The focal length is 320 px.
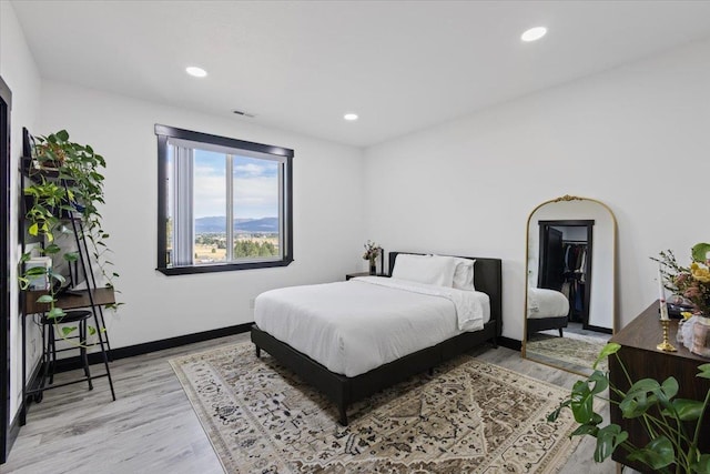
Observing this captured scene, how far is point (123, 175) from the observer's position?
10.8ft

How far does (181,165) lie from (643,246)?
4.67m

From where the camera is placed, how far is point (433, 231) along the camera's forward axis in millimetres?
4281

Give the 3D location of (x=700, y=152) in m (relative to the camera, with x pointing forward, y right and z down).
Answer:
(2.37, 2.58, -0.63)

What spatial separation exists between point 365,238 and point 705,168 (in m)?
3.89

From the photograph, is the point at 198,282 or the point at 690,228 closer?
the point at 690,228

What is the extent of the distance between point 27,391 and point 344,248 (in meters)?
3.74

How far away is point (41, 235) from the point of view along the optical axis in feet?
8.90

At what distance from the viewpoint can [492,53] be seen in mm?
2537

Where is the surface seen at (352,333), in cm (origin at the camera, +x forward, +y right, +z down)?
(219, -2, 66)

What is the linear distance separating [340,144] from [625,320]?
4.14m

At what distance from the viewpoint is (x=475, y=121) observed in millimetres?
3777

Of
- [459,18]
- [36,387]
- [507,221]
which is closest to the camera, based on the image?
[459,18]

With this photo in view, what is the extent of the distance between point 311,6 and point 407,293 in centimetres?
251

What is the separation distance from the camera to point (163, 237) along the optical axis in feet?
11.5

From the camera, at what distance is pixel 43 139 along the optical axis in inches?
96.0

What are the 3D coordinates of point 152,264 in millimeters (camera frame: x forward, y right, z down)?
(3469, -2210, 303)

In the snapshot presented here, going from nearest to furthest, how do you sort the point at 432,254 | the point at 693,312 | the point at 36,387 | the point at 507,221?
the point at 693,312, the point at 36,387, the point at 507,221, the point at 432,254

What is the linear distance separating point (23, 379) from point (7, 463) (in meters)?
0.59

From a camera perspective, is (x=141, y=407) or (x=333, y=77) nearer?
(x=141, y=407)

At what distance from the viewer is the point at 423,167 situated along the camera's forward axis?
440 centimetres

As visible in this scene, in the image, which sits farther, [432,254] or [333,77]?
[432,254]

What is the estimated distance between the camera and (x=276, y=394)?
2.54m
